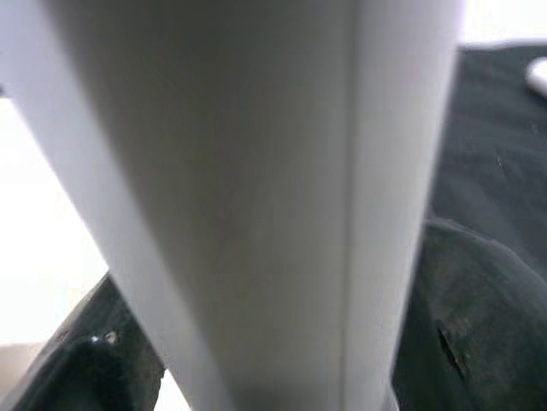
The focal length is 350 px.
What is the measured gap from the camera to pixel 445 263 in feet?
0.196

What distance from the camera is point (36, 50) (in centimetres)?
4.3

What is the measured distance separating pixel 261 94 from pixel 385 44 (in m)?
0.021

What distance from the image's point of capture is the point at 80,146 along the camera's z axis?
4.6 centimetres

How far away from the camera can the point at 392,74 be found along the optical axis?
0.054m

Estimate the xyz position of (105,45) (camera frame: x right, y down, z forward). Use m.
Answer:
(-0.019, -0.017, 0.038)

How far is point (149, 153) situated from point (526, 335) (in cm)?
6.1

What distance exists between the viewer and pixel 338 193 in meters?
0.044

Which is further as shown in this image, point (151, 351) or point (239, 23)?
point (151, 351)

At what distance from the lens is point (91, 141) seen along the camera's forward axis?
0.044m

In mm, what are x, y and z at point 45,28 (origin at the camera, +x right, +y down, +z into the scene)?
(-27, -20, 40)

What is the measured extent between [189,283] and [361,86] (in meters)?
0.035

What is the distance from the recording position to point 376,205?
0.163 ft

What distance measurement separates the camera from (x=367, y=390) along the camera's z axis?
0.061 meters

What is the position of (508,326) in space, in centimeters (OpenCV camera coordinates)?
(3.7, 2.0, 5.5)

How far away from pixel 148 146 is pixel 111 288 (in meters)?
0.030

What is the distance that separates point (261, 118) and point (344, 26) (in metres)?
0.014

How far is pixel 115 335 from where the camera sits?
0.176ft
